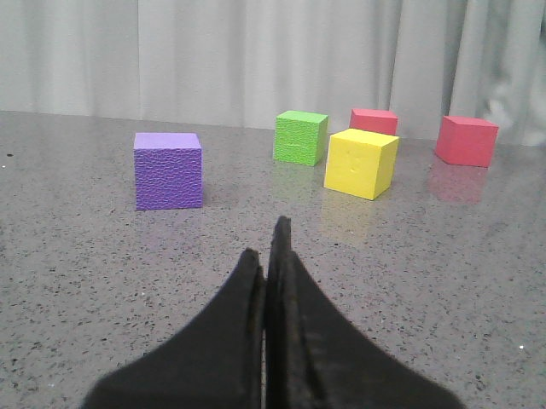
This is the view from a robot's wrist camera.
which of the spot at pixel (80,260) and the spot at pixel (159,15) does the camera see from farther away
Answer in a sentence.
Between the spot at pixel (80,260) and the spot at pixel (159,15), the greater distance from the camera belongs to the spot at pixel (159,15).
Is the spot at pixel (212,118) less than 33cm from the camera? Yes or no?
No.
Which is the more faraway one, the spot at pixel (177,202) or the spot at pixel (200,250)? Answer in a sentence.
Given the spot at pixel (177,202) and the spot at pixel (200,250), the farther one from the lens is the spot at pixel (177,202).
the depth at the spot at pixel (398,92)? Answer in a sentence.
The distance from the camera to the spot at pixel (398,92) is 73.0cm.
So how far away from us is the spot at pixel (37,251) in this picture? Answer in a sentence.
The distance between the camera and the spot at pixel (37,251) comes out to 31.3cm.
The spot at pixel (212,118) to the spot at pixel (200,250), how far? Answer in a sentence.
The distance separating the spot at pixel (212,118) and the spot at pixel (200,250) is roughly 45.7cm.
